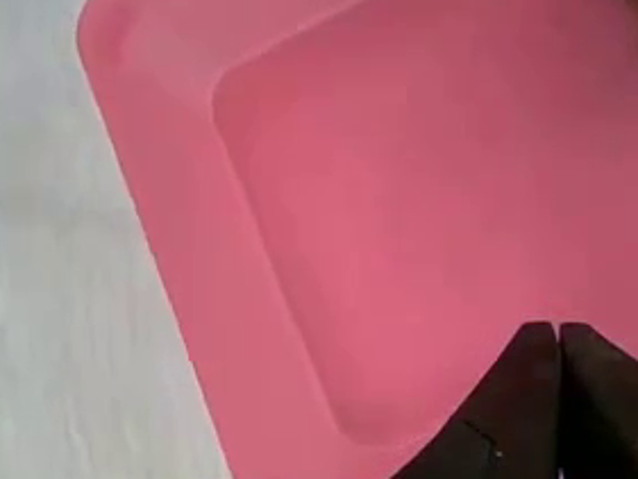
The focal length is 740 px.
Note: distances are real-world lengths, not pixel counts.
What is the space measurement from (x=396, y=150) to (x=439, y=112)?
2.2 centimetres

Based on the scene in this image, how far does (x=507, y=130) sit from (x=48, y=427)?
21.8 cm

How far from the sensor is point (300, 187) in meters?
0.30

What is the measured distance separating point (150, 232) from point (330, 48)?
4.15 inches

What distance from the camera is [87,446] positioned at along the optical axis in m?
0.32

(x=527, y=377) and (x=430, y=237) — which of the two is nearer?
(x=527, y=377)

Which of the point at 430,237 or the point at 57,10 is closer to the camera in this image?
the point at 430,237

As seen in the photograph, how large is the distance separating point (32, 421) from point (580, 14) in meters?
0.27

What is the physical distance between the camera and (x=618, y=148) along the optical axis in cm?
25.5

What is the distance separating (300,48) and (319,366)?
12.8 cm

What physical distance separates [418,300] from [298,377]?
0.05 m

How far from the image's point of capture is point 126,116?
0.27 metres

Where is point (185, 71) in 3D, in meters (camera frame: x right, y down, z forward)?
(-0.049, -0.065, 0.303)

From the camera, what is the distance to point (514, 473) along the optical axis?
0.200 ft

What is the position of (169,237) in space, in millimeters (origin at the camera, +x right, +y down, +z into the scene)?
(-48, -1, 263)

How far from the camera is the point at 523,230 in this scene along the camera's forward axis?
10.42 inches

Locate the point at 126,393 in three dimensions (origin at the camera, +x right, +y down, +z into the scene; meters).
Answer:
(-0.073, 0.061, 0.317)

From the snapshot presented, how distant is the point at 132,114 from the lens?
27.6 cm

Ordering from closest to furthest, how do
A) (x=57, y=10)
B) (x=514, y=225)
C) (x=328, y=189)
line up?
(x=514, y=225)
(x=328, y=189)
(x=57, y=10)

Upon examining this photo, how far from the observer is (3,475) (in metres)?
0.33

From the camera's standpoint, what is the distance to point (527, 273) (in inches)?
10.30

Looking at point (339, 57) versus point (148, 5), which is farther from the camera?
point (339, 57)

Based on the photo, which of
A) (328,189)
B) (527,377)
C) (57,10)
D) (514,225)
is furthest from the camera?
(57,10)
